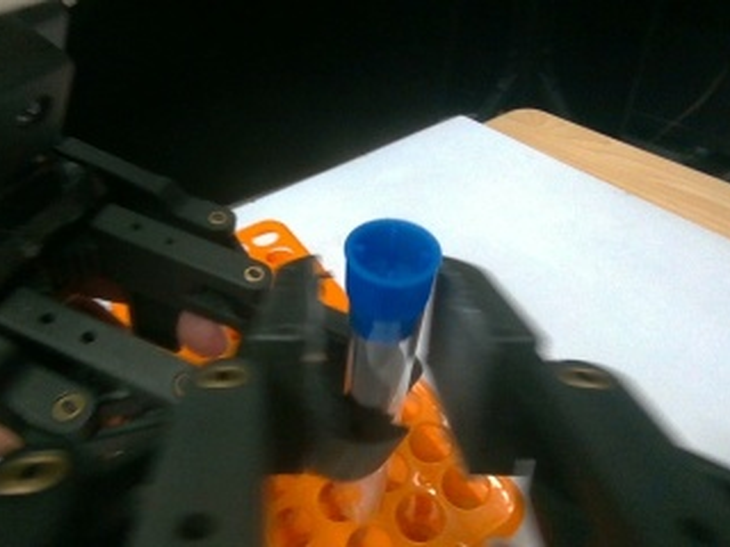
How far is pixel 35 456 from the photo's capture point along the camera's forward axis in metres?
0.057

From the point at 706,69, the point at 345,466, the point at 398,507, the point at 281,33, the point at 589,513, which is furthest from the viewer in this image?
the point at 706,69

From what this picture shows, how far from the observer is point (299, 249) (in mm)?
321

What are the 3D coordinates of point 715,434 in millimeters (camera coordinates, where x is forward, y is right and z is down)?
(259, 173, 80)

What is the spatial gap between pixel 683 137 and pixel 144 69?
4.471 feet

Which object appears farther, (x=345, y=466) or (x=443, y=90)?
(x=443, y=90)

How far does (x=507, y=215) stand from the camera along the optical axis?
1.342ft

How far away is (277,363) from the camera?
0.253ft

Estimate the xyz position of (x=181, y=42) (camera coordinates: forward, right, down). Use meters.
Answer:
(0.881, -0.338, -0.425)

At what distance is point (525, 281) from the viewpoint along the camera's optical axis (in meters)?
0.351

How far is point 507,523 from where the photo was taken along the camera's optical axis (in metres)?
0.189

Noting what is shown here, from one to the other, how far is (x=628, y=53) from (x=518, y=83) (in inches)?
10.93

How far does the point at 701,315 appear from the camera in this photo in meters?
0.316

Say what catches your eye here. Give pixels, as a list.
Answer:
- blue cap (393,274)

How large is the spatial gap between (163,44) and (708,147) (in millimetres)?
1408

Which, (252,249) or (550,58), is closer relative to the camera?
(252,249)

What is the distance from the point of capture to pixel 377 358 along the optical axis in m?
0.090

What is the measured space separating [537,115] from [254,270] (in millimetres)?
523
